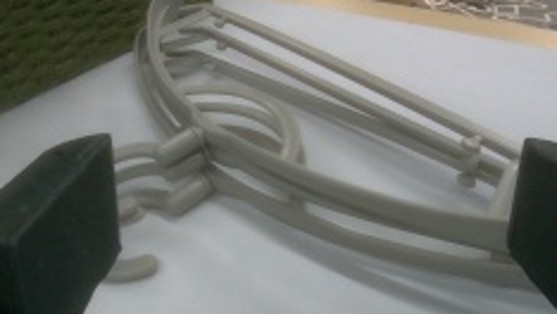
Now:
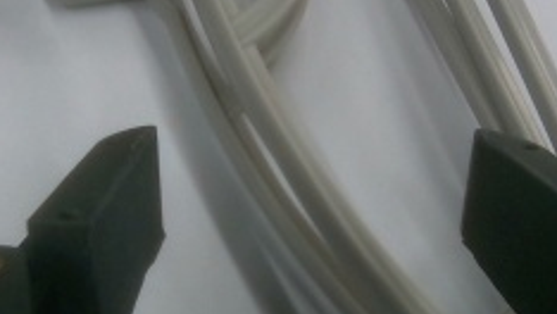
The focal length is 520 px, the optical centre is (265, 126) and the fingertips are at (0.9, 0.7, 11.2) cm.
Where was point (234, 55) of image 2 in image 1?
[290, 167]
